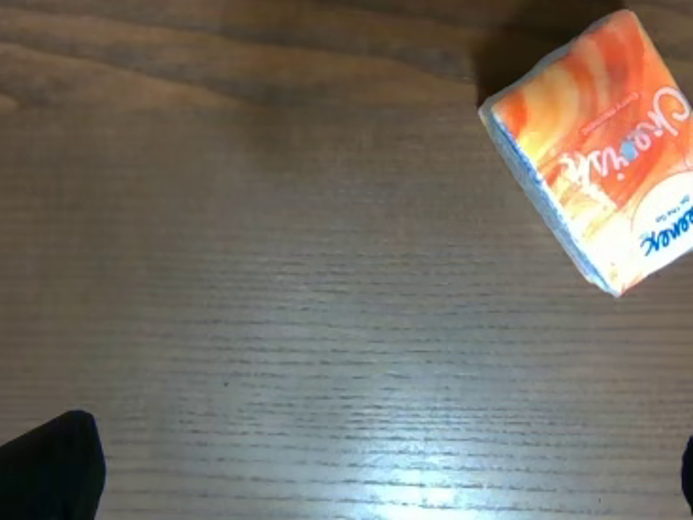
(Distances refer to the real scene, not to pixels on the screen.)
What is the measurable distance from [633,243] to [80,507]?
0.157m

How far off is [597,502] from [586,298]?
79 mm

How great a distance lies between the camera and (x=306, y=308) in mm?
219

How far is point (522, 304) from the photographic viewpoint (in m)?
0.215

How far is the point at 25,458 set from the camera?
0.082 metres

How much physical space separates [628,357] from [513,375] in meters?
0.042

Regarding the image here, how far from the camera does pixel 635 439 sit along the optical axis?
0.222 m

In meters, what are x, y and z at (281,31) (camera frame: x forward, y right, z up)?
(0.202, -0.021, 0.076)

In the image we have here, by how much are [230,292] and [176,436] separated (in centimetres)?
5.8

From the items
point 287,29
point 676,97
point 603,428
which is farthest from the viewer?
point 603,428

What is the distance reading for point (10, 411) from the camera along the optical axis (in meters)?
0.233

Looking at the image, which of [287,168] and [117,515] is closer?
[287,168]

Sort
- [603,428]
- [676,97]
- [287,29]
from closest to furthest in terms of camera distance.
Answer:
[676,97], [287,29], [603,428]

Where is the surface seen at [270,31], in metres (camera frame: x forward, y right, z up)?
(0.202, -0.025, 0.076)

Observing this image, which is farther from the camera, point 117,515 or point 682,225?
point 117,515

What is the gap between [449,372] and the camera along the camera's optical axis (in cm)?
22.1

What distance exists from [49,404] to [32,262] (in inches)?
2.05

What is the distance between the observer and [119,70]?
207mm

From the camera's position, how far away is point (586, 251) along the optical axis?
0.603ft

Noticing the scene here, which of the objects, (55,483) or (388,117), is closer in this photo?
(55,483)

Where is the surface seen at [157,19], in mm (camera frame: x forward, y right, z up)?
(204, -62, 80)

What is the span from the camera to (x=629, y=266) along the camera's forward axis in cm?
18.1

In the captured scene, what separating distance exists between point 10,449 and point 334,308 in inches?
5.59
